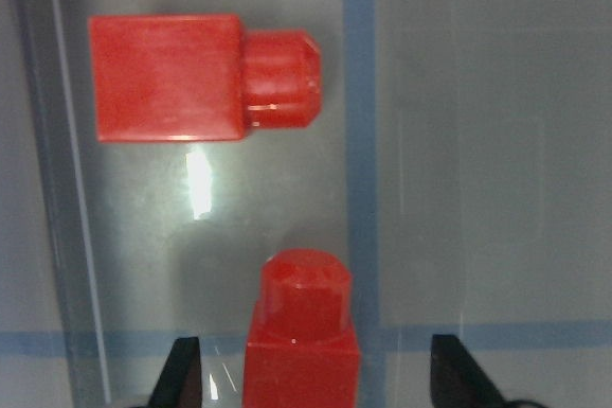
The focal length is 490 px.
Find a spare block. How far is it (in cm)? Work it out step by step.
Position in the image: (198, 78)
Endpoints: (93, 80), (321, 76)
Apparent size = sqrt((321 - 93)^2 + (80 - 76)^2) = 228 px
Physical size ≈ 5.6 cm
Depth = focal length * physical size / apparent size = 490 * 5.6 / 228 = 12.0 cm
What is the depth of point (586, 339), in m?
0.16
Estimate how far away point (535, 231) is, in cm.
15.8
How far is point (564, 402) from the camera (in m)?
0.17
